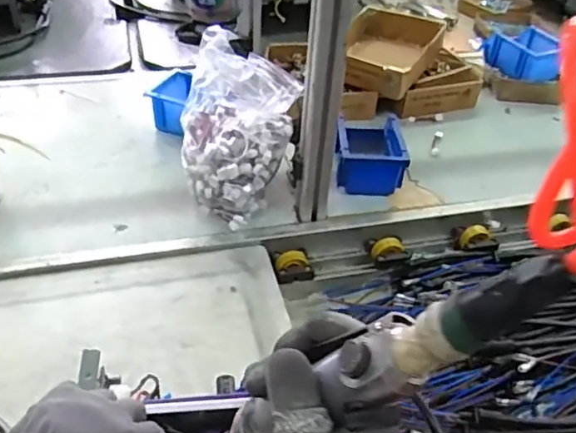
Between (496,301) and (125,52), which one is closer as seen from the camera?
(496,301)

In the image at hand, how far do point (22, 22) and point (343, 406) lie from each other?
126.9 centimetres

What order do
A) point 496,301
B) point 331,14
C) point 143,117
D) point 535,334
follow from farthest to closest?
point 143,117 > point 535,334 > point 331,14 > point 496,301

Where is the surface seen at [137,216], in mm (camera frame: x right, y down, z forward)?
(-217, 0, 847)

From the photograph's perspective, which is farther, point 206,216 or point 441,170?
point 441,170

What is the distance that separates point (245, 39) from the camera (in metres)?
1.133

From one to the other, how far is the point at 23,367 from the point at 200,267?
0.243m

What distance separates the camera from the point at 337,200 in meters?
0.884

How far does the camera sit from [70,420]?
1.247 ft

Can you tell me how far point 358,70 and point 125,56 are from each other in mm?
536

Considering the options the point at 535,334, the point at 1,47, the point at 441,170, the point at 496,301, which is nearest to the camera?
the point at 496,301

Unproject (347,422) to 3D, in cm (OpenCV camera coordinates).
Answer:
(3.1, 10.8, 30.1)

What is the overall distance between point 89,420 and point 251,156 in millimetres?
467

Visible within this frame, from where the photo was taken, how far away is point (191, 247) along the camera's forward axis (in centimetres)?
81.0

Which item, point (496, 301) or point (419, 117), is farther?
point (419, 117)

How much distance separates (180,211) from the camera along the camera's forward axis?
86.9 centimetres

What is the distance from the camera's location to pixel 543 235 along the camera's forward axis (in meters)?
0.268

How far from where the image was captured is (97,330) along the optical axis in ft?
2.292

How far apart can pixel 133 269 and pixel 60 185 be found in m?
0.213

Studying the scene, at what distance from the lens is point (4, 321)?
705 mm

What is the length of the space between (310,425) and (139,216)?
60.5 centimetres

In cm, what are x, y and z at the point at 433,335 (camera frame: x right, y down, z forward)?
(6.6, 5.4, 26.4)

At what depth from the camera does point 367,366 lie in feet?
0.958
